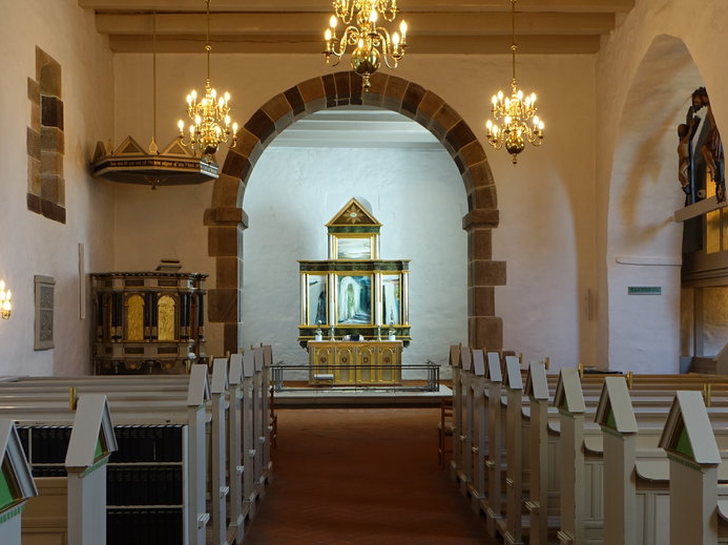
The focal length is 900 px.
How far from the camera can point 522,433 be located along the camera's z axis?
5.24 metres

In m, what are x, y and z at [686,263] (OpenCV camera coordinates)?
(4.69, -0.13, 13.08)

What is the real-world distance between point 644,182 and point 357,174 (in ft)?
24.1

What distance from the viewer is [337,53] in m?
6.84

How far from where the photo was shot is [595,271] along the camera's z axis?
12.3m

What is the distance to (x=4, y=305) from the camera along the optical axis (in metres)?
7.98

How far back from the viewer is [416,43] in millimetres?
12041

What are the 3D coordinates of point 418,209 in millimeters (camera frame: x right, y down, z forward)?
(1091, -1245, 18043)

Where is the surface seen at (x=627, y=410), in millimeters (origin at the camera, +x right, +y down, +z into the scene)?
(948, 495, 3206)

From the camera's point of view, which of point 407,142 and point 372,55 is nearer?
point 372,55

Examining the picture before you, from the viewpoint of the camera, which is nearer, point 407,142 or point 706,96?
point 706,96

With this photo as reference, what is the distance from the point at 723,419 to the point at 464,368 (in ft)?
11.7

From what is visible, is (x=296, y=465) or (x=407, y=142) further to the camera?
(x=407, y=142)

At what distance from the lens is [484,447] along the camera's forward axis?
21.4 ft

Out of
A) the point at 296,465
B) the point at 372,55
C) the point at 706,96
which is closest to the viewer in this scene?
the point at 372,55

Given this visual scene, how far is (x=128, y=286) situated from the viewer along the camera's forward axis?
10.5 m

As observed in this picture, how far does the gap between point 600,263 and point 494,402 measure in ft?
21.2

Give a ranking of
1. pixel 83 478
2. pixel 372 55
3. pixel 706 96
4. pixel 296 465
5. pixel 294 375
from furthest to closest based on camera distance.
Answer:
pixel 294 375, pixel 706 96, pixel 296 465, pixel 372 55, pixel 83 478

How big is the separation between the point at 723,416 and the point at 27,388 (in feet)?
15.2

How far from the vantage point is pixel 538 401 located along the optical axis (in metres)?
4.66

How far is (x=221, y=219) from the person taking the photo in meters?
12.1

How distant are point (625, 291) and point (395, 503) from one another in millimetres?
6027

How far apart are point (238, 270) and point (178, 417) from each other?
25.9 feet
